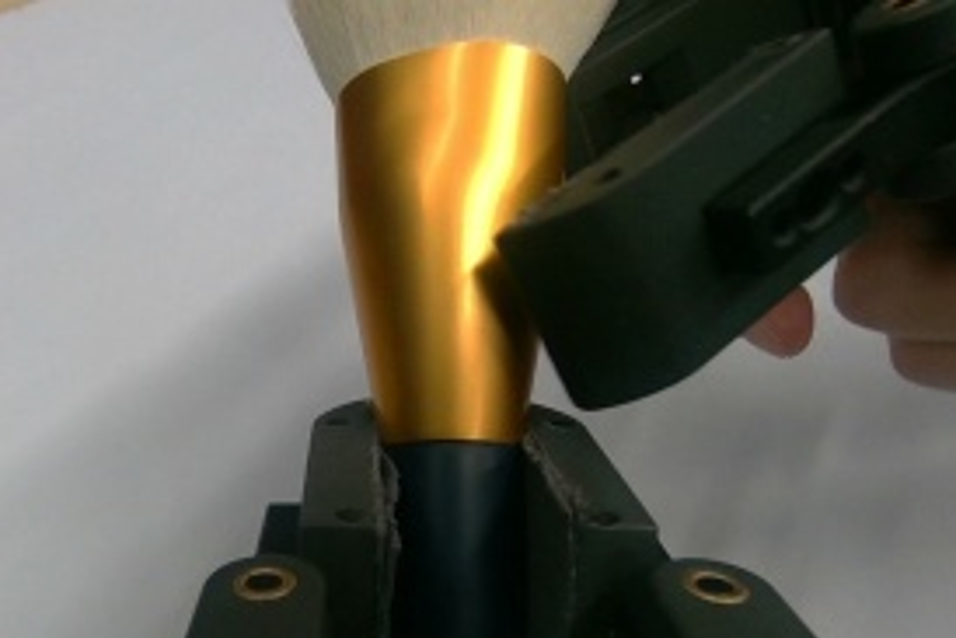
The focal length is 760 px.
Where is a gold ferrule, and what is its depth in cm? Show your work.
Location: (451, 113)
Edge pixels: (451, 47), (451, 437)
Apparent size = 437 - 47 = 390 px
Real size ≈ 4.0 cm
Distance = focal length * real size / apparent size = 760 * 4.0 / 390 = 7.8 cm
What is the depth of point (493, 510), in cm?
7.7
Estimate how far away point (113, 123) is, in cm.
32.7
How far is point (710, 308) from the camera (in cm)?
7.4
